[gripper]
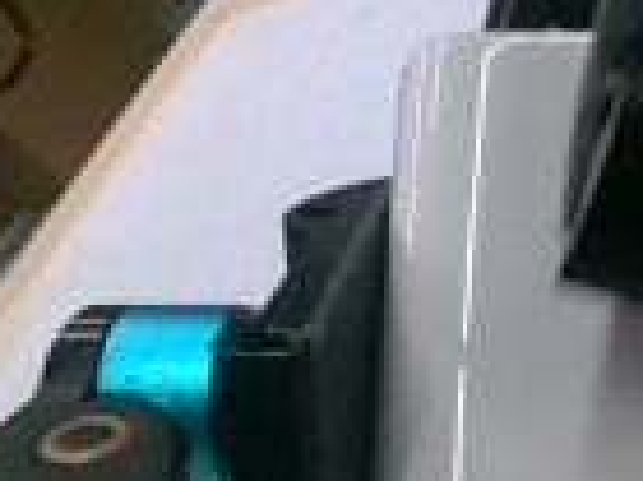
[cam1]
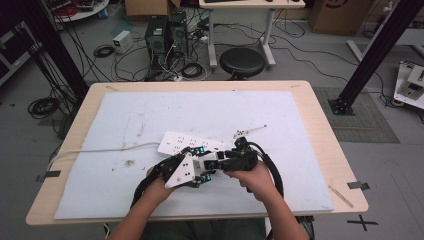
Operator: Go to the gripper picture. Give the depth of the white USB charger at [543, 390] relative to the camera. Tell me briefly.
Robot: That's 0.080 m.
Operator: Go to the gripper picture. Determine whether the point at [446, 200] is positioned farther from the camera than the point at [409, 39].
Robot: no
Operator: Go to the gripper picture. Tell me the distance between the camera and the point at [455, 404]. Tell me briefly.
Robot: Close to 0.081 m.
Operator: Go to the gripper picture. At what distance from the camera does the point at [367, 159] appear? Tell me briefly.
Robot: Roughly 0.382 m.
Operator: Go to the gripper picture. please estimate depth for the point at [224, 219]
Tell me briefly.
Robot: Looks like 0.421 m.
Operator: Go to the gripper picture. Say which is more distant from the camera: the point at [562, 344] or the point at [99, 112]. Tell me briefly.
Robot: That's the point at [99, 112].
